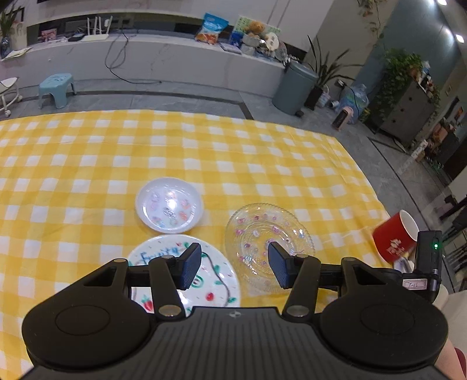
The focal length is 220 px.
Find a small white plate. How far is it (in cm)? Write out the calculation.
Position in the image: (169, 206)
Opposite edges: (135, 208), (202, 203)
Size in the image = √((202 − 135)² + (208 − 203)²) = 67 px
Physical size ≈ 10.1 cm
Distance = focal length × physical size / size in the image = 220 × 10.1 / 67 = 33.2 cm
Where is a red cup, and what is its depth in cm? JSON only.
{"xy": [393, 237], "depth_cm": 36.5}
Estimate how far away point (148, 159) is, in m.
0.367
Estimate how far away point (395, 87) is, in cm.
188.4
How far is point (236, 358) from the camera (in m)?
0.041
